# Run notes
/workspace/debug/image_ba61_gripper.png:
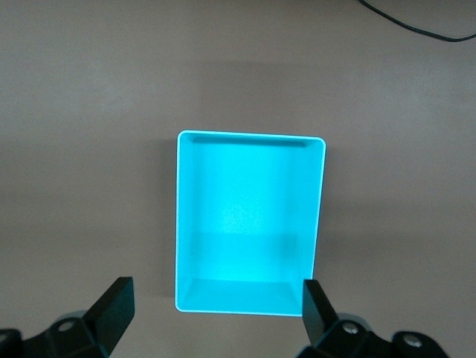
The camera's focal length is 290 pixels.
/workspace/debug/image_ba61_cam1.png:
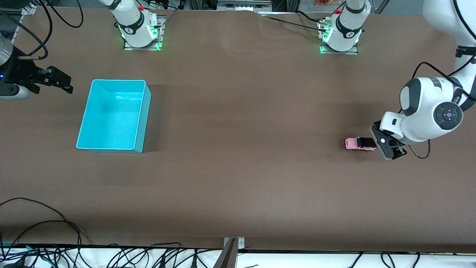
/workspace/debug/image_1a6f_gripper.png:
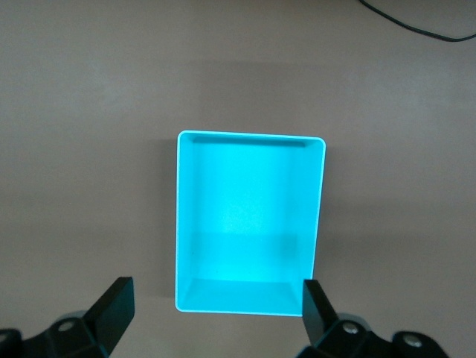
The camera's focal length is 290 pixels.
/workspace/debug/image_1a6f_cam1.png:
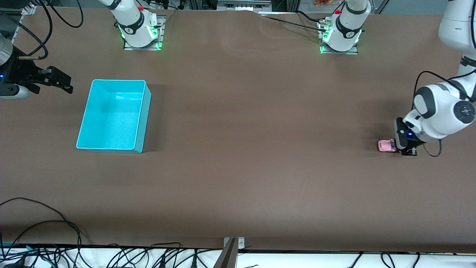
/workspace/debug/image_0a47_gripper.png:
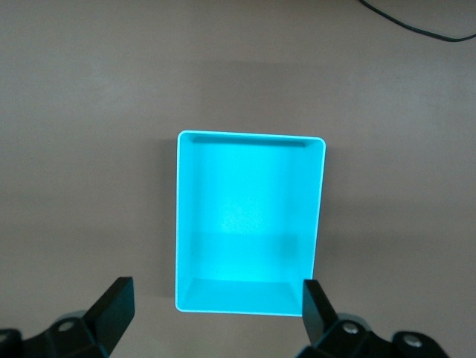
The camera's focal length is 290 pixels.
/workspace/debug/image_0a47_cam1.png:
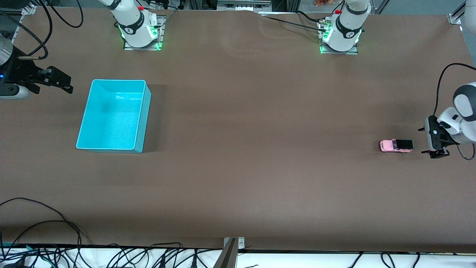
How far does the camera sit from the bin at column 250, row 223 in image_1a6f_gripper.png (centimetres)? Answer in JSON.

{"answer_cm": 55.0}

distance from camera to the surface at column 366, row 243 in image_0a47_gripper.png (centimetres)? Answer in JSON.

{"answer_cm": 55.5}

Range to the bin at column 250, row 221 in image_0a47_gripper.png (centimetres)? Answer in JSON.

{"answer_cm": 54.8}

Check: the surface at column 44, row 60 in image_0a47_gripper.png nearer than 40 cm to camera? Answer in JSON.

{"answer": false}

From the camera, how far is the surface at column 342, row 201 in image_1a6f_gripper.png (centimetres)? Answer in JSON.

{"answer_cm": 54.3}

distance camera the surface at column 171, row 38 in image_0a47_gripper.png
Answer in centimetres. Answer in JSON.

{"answer_cm": 49.4}

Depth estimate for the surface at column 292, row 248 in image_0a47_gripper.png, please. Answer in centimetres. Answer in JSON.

{"answer_cm": 55.2}

